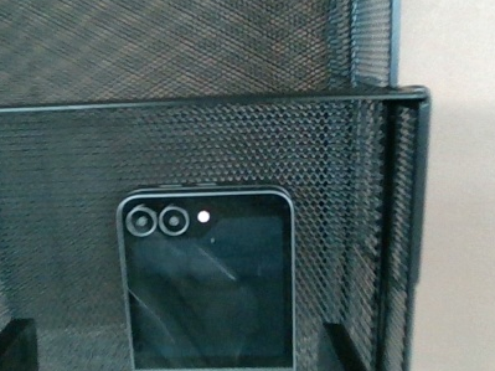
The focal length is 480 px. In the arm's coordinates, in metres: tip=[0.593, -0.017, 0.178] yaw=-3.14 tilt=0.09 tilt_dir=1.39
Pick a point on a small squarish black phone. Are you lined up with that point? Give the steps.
Small squarish black phone: at (209, 282)
Where the gripper would land: (189, 277)
Error right in the image ≈ 0.009 m
Error up in the image ≈ -0.003 m
Image right, in the arm's axes = (cos(yaw), sin(yaw)) = (cos(-3.14), sin(-3.14)) = (-1.000, -0.002)
Image up, in the arm's axes = (-sin(yaw), cos(yaw)) = (0.002, -1.000)
Move = error right * image right + error up * image up = 0.009 * (-1.000, -0.002) + (-0.003) * (0.002, -1.000) = (-0.009, 0.003) m
Goal = tip + move = (0.593, -0.017) + (-0.009, 0.003) = (0.584, -0.014) m
Distance to move = sqrt((-0.009)^2 + 0.003^2) = 0.009 m
Lined up (within 0.02 m)? 0.009 < 0.02, so yes
